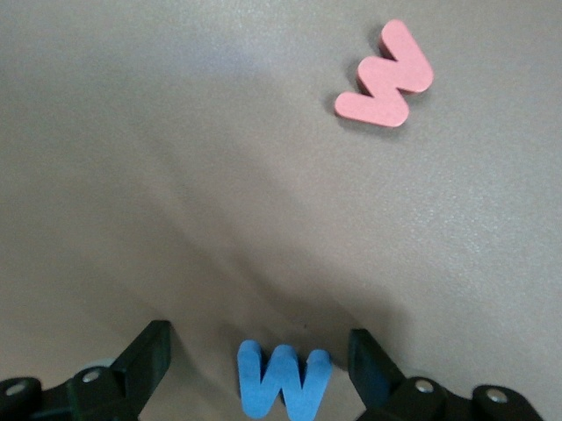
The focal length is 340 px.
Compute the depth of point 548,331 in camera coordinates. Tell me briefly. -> Measured from the camera, point 548,331 is 13.5 centimetres away.
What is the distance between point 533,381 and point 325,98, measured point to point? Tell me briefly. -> The estimated distance from point 325,98 to point 533,381 is 14.2 centimetres.
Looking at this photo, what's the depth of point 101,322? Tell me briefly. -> Point 101,322 is at a depth of 14.4 centimetres.
